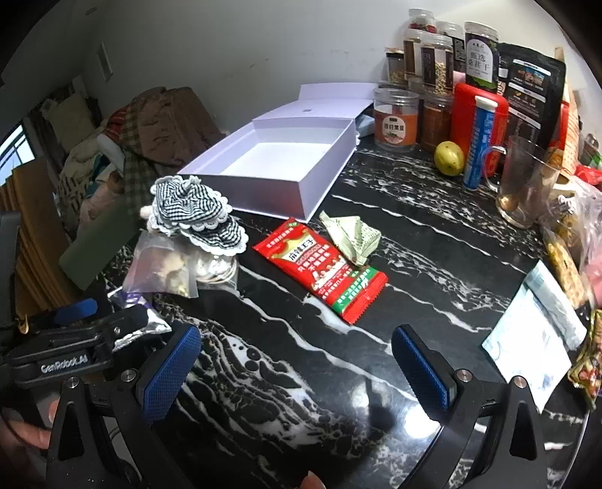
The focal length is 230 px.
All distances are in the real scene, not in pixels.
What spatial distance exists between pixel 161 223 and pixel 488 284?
35.4cm

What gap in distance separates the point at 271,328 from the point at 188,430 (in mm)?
123

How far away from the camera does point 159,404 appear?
60 millimetres

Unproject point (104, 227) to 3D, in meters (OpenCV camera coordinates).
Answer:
(-0.863, -0.130, 0.761)

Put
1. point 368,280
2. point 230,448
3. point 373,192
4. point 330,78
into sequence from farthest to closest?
point 330,78 → point 373,192 → point 368,280 → point 230,448

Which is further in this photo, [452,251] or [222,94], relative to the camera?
[222,94]

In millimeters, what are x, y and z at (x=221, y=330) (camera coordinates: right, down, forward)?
(-70, 69, 199)

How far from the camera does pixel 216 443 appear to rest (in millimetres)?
130

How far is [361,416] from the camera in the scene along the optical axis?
13.4 centimetres

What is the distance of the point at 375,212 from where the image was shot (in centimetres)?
26.9

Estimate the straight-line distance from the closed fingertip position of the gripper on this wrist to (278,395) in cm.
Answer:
7.6

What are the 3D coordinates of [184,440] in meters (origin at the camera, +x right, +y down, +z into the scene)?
(-0.095, 0.154, 0.131)

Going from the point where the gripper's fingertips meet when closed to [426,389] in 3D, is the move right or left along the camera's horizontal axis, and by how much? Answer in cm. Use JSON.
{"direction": "right", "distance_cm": 4.8}

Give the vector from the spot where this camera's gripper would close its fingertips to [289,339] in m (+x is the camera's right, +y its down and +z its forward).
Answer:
(-0.008, 0.032, 0.056)

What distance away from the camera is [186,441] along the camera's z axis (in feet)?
0.428

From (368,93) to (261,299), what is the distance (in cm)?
57.0

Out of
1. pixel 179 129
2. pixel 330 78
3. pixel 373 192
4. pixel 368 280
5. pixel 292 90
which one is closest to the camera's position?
pixel 368 280

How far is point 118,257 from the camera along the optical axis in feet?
1.001

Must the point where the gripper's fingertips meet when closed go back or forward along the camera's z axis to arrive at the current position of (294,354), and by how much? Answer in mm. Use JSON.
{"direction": "forward", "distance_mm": 47}

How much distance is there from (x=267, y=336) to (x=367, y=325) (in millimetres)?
85

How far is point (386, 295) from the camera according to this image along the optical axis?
0.644 ft

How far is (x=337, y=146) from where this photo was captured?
0.298 m

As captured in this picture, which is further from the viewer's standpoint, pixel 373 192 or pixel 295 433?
pixel 373 192

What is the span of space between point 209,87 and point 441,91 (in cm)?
89.5

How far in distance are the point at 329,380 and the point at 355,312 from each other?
6.0 cm

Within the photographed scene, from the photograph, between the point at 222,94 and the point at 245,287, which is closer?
the point at 245,287

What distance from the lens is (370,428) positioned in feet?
0.416
